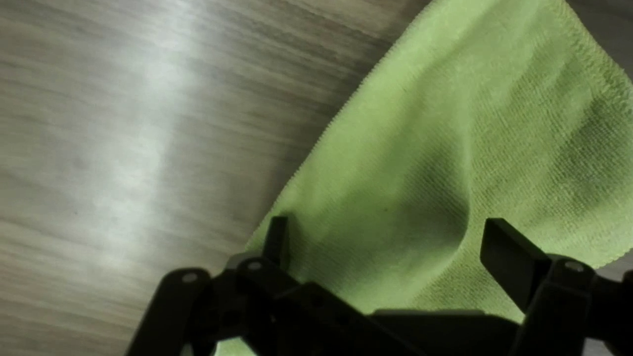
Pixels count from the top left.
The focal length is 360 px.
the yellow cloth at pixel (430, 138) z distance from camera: 16.6 cm
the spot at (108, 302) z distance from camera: 17.9 cm
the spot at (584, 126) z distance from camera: 17.4 cm
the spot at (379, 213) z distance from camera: 16.9 cm
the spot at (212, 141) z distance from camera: 16.9 cm
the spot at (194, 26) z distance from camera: 15.8 cm
